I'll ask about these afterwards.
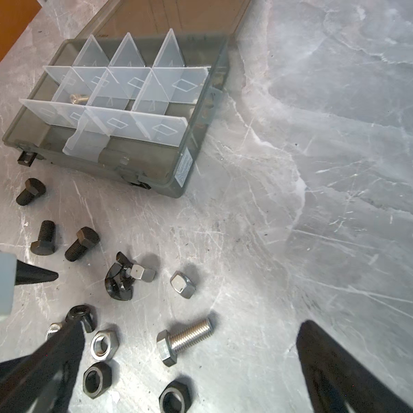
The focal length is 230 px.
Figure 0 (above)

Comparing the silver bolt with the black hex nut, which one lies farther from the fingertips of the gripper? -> the black hex nut
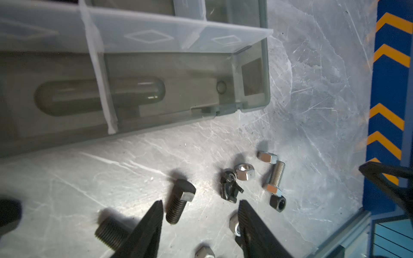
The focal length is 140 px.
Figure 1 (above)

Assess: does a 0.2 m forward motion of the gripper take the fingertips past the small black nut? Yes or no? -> yes
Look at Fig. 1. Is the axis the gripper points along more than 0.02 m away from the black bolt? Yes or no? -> yes
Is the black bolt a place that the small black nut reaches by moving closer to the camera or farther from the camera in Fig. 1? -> closer
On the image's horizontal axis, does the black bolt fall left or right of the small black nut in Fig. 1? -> left
